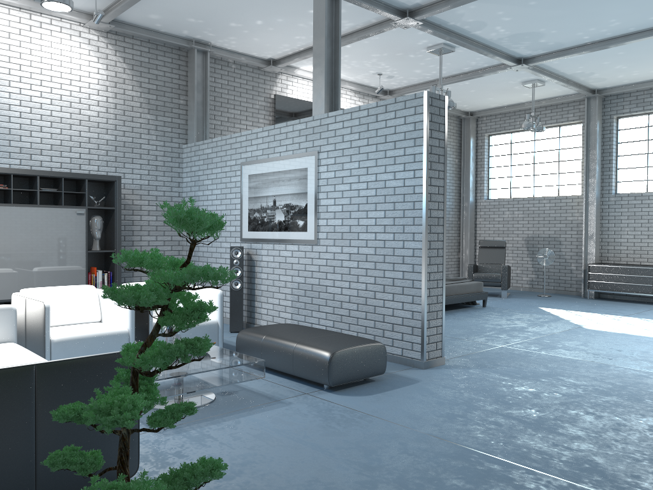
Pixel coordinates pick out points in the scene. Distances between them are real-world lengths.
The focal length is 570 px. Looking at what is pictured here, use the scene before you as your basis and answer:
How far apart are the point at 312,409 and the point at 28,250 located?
4.32m

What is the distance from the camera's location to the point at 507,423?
3669 mm

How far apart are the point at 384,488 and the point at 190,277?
155 centimetres

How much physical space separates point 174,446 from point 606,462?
7.81ft

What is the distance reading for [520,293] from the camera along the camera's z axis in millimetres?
11740

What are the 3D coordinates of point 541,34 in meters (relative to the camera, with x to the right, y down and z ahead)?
(3.00, -2.92, 7.87)

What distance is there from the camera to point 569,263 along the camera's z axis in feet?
37.7

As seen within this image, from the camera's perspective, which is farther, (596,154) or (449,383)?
(596,154)

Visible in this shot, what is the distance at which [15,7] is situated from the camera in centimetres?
685

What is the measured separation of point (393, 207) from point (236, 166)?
9.01 ft

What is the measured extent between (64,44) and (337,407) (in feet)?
19.7

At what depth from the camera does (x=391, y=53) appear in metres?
8.76

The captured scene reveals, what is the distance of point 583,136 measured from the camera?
11.2 meters

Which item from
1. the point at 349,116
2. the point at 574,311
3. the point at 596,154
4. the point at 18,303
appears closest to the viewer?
the point at 18,303

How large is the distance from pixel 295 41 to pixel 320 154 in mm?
2929

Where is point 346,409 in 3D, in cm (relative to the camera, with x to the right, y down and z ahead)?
(14, 114, 394)

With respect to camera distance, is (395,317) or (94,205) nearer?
(395,317)

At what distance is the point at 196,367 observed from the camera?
12.7ft

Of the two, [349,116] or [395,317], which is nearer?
[395,317]

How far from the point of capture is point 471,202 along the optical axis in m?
12.9

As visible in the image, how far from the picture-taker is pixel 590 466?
3.00 metres

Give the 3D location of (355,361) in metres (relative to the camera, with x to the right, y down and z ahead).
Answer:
(0.23, 0.92, 4.46)

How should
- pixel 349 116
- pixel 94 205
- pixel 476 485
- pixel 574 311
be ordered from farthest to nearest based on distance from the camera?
1. pixel 574 311
2. pixel 94 205
3. pixel 349 116
4. pixel 476 485
